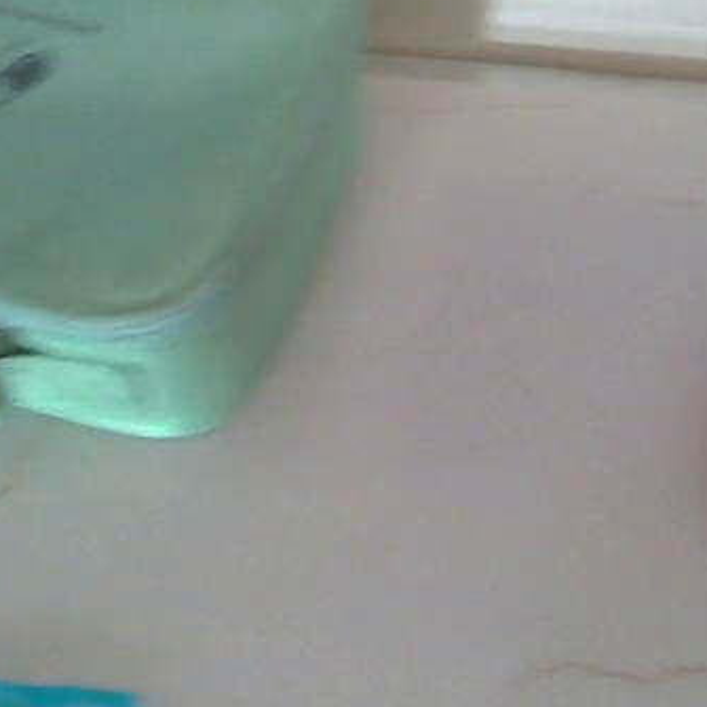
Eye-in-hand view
How far away along the pointing direction is the mint-green case at x=28, y=153 from the gripper fingertips? [cm]
Answer: 24.1
Left or right of the claw is the mint-green case at x=28, y=153?
Answer: left
